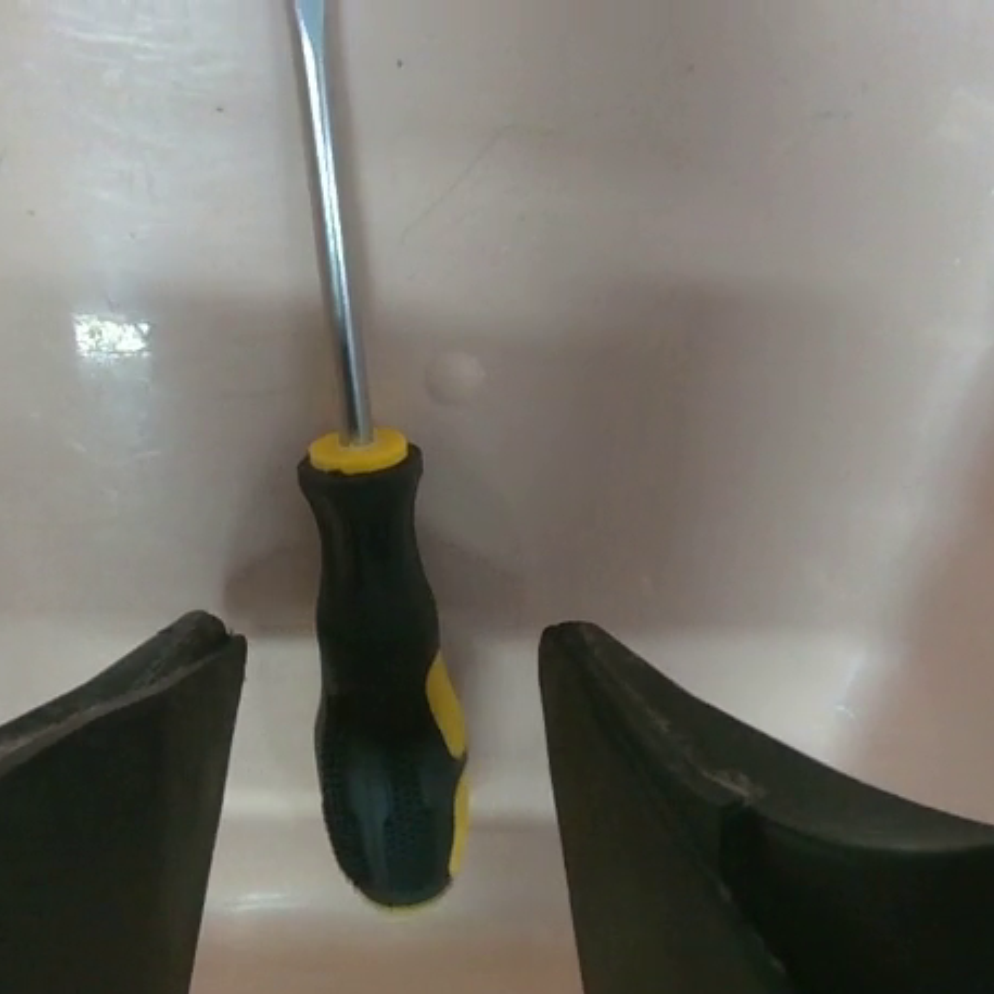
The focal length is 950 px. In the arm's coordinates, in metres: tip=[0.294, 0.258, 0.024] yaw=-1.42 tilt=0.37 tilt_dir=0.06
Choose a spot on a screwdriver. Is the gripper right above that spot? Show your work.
Screwdriver: at (389, 715)
Spot straight below the gripper: (388, 635)
Offset right in the picture ≈ 0.000 m
Offset up in the picture ≈ -0.006 m
Picture right, in the arm's axes = (cos(yaw), sin(yaw)) = (cos(-1.42), sin(-1.42)) = (0.150, -0.989)
Picture up, in the arm's axes = (-sin(yaw), cos(yaw)) = (0.989, 0.150)
Move = offset right × picture right + offset up × picture up = 0.000 × (0.150, -0.989) + (-0.006) × (0.989, 0.150) = (-0.006, -0.001) m
Goal = tip + move = (0.294, 0.258) + (-0.006, -0.001) = (0.288, 0.257) m
Distance to move = √((-0.006)² + (-0.001)²) = 0.006 m
Lined up (within 0.02 m)? 0.006 < 0.02, so yes
